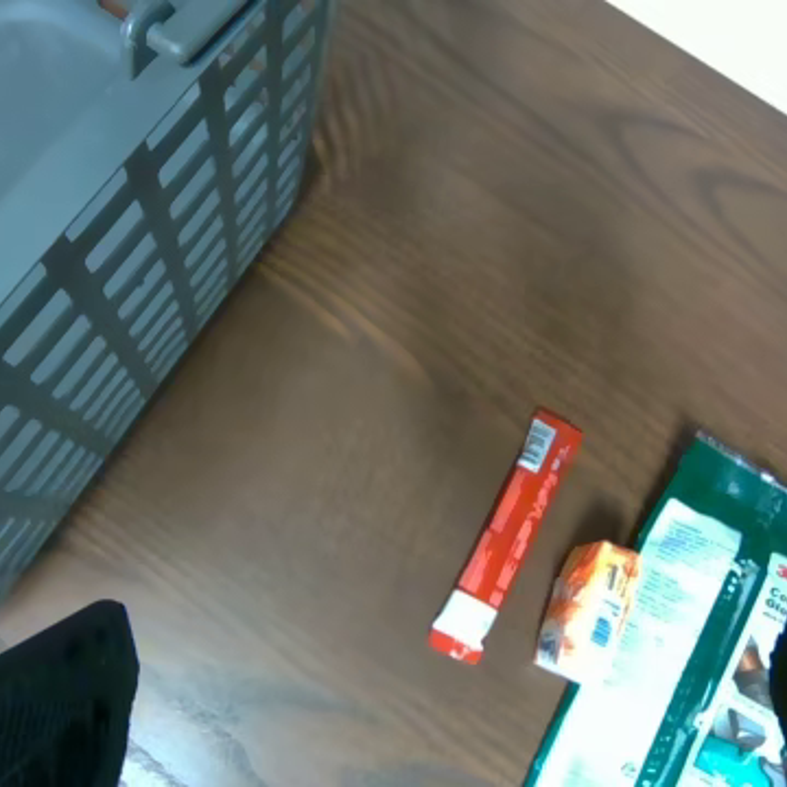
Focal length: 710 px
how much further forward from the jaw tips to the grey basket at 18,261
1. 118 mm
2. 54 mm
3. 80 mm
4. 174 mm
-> 1
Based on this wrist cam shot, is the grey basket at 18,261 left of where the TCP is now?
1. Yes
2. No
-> 1
